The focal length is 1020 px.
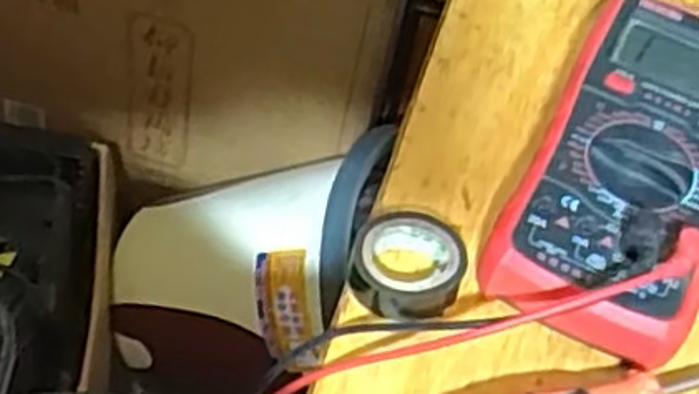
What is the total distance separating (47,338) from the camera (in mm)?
772

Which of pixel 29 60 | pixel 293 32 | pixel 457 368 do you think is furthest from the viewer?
pixel 29 60

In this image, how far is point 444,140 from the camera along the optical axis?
19.55 inches

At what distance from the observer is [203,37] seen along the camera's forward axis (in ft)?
2.80

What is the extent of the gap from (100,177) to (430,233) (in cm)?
54.7

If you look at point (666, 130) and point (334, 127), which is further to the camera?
point (334, 127)

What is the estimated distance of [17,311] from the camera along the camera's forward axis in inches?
29.89

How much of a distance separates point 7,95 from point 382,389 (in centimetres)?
65.8

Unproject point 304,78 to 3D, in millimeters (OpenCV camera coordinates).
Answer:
(-38, -100, 862)

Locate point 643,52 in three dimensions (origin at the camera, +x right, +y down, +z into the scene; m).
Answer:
(0.138, -0.068, 0.478)

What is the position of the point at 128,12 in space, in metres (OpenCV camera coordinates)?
(-0.183, -0.153, 0.849)

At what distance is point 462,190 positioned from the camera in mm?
476

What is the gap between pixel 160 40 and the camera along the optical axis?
2.835 feet

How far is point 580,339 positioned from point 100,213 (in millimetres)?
580

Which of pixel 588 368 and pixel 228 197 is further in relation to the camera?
pixel 228 197

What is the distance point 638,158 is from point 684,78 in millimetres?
60

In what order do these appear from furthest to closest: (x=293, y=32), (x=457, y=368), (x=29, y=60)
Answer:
1. (x=29, y=60)
2. (x=293, y=32)
3. (x=457, y=368)

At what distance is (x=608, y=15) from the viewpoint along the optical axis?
48.7cm

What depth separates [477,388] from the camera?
0.41 m

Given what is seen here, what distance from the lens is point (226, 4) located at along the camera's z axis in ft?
2.70

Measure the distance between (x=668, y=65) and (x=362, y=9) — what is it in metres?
0.36

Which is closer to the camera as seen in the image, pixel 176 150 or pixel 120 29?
pixel 120 29

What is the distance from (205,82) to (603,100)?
0.50 m
